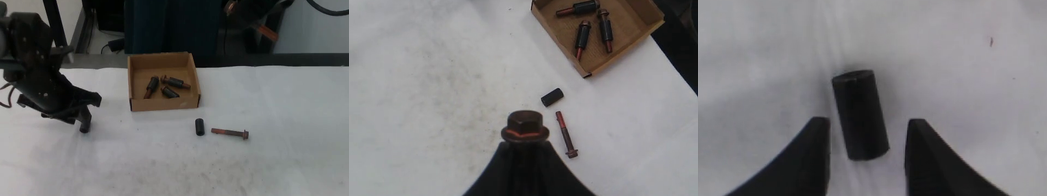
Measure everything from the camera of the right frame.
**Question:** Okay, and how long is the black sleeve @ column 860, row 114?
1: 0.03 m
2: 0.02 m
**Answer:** 1

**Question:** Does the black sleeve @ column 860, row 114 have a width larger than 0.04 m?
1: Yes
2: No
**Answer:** 2

